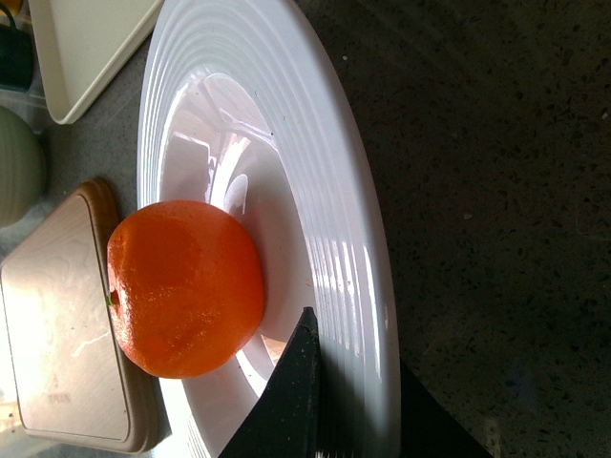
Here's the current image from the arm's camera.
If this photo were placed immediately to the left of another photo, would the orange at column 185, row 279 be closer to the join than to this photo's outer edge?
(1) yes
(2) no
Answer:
2
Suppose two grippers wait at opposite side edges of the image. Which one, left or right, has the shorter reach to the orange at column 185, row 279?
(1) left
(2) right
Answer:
1
